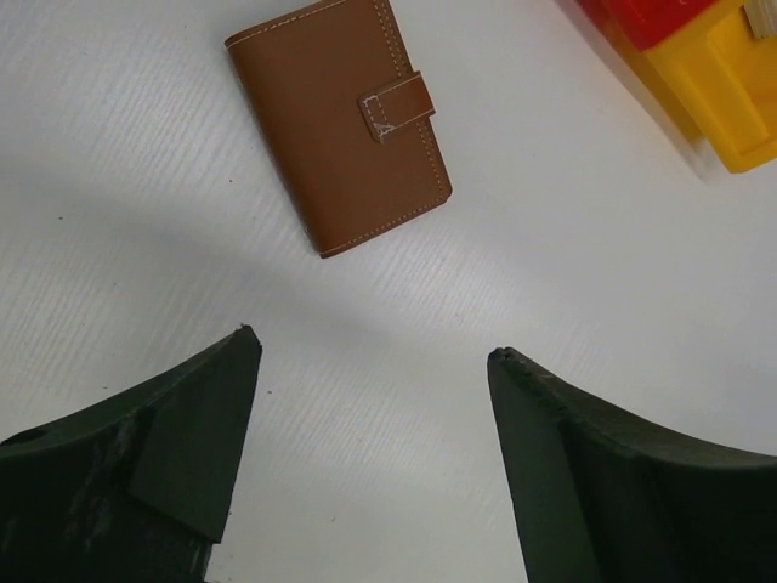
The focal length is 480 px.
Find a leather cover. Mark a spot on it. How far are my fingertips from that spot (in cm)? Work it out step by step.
Where the fingertips would meet: pixel (371, 357), depth ≈ 14.9 cm
Leather cover: pixel (341, 102), depth ≈ 21.5 cm
Ahead = object depth − fingertip depth = 21.5 − 14.9 = 6.6 cm
Right of the fingertips ≈ -1.6 cm
Down from the fingertips ≈ -10.7 cm
Straight-line distance = √(ahead² + right² + down²) = √(6.6² + (-1.6)² + (-10.7)²) = 12.7 cm
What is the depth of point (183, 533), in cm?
10.0
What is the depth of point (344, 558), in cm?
28.6
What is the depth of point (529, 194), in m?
0.289
